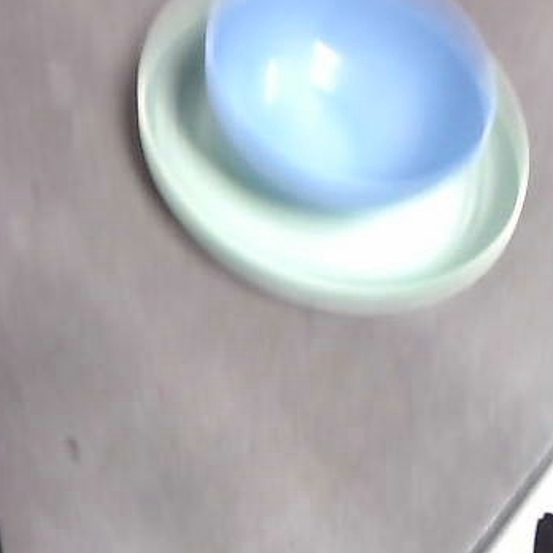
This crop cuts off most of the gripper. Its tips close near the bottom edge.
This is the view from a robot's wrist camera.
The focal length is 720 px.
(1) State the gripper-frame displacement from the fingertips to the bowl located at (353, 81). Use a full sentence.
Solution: Reaching the bowl located at (353, 81) means the fingers travel 0.042 m to the right, 0.077 m up and 0.304 m forward.
